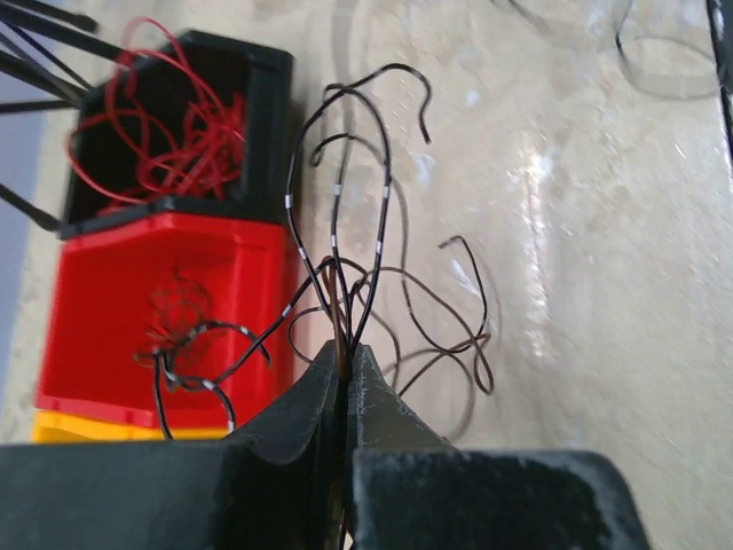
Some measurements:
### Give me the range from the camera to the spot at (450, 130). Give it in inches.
10.0 in

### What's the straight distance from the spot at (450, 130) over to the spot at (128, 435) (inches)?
9.8 in

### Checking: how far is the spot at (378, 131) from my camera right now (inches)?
11.1 in

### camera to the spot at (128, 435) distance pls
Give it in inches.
9.6 in

